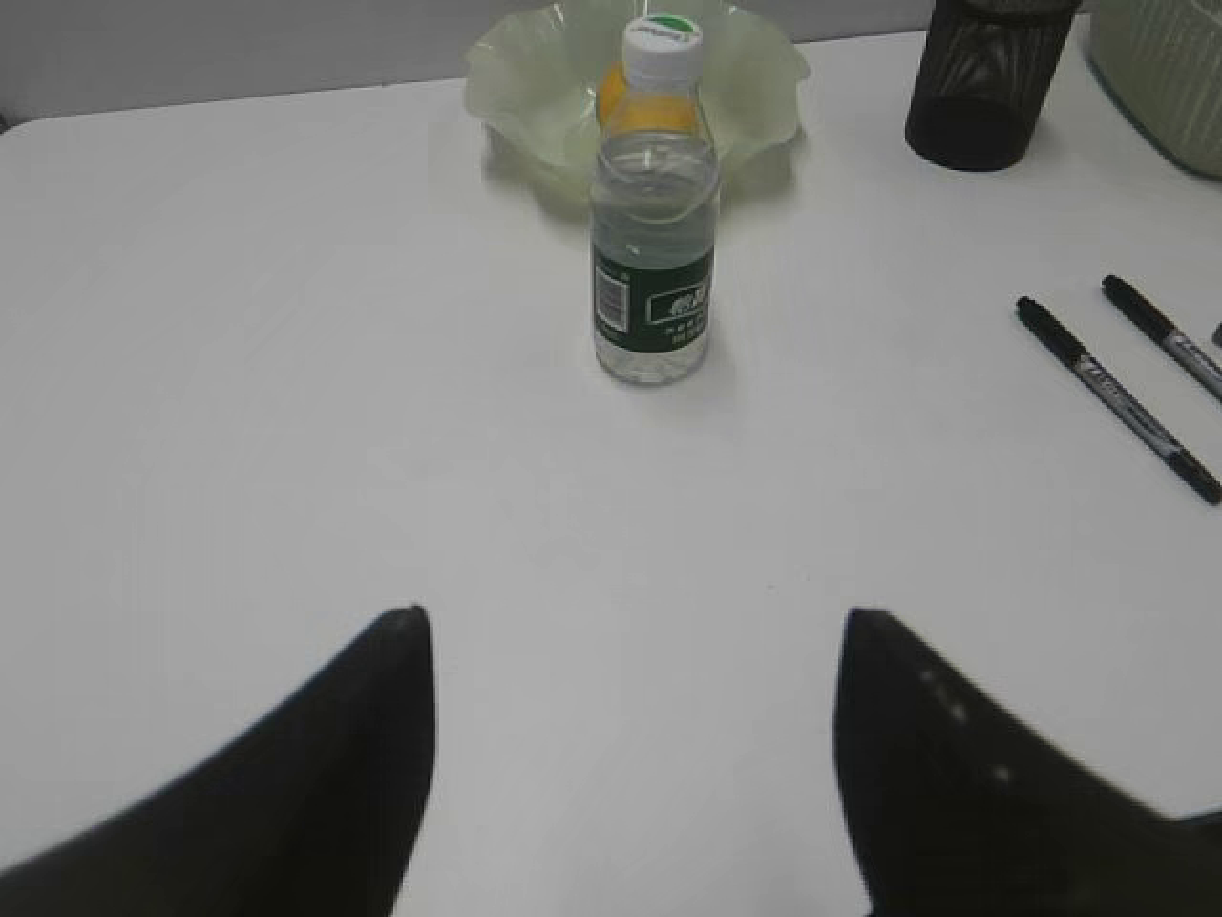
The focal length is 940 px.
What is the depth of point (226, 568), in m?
0.40
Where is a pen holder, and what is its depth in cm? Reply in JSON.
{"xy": [990, 56], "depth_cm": 54.7}
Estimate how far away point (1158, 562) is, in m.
0.40
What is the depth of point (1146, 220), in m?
0.56
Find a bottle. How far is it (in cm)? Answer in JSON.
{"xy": [655, 186], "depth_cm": 39.2}
